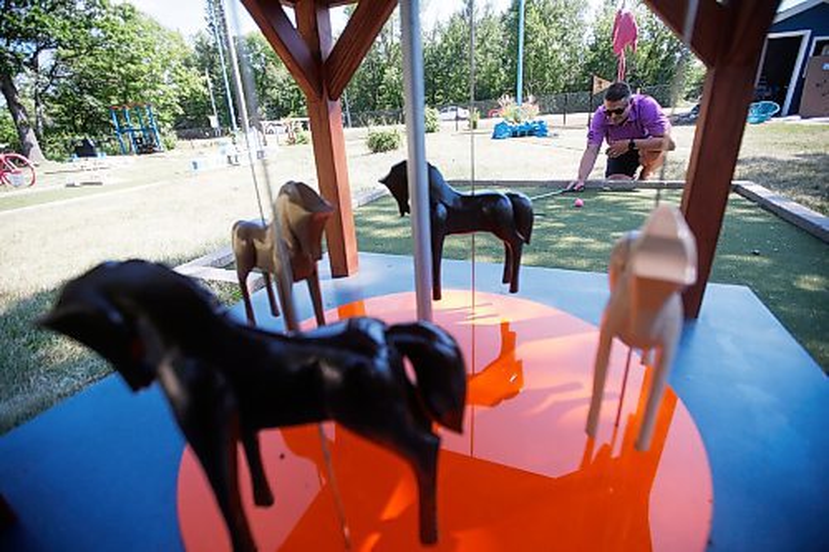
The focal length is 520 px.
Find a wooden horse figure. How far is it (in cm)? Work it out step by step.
Pixel: (645, 305)
Endpoints: (637, 448), (667, 206)
Size in the image = √((667 − 637)² + (448 − 206)²) = 244 px
Physical size ≈ 23.3 cm
Distance = focal length × physical size ÷ size in the image = 520 × 23.3 ÷ 244 = 49.7 cm
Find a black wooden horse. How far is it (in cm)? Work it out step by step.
Pixel: (468, 219)
Endpoints: (380, 179), (528, 244)
Size in the image = √((528 − 380)² + (244 − 179)²) = 162 px
Physical size ≈ 32.5 cm
Distance = focal length × physical size ÷ size in the image = 520 × 32.5 ÷ 162 = 104.3 cm
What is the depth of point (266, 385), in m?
0.523
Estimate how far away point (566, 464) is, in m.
0.794
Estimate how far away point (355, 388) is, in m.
0.513
